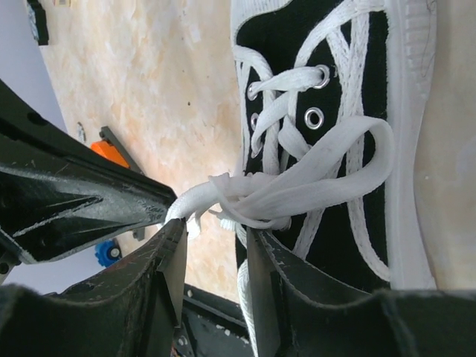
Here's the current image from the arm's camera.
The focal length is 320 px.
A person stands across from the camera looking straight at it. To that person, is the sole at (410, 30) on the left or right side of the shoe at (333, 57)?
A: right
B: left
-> B
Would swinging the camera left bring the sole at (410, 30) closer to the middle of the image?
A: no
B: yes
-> A
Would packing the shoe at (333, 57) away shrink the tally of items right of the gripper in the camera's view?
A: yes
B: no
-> A
